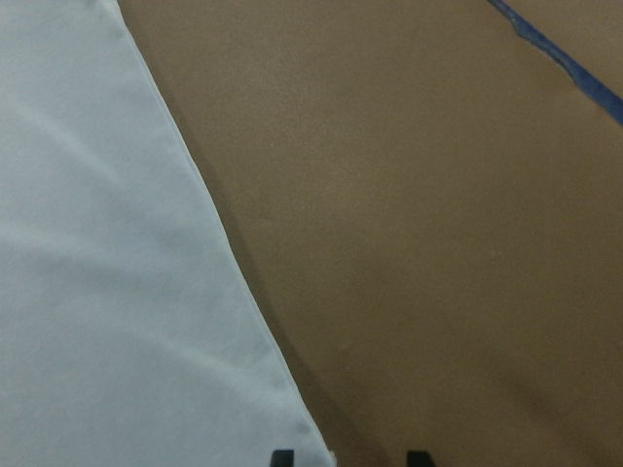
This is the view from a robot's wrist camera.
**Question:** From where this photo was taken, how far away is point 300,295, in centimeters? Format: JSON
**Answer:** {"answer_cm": 19.1}

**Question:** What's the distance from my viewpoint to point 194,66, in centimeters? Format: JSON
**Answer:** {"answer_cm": 25.0}

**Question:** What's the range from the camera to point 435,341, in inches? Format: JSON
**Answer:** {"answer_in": 7.0}

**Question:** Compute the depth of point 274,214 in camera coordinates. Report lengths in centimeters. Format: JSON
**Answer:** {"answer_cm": 20.8}

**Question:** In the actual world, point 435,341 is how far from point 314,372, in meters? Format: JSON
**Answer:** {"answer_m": 0.049}

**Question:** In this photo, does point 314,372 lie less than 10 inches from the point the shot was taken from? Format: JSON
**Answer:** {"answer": true}

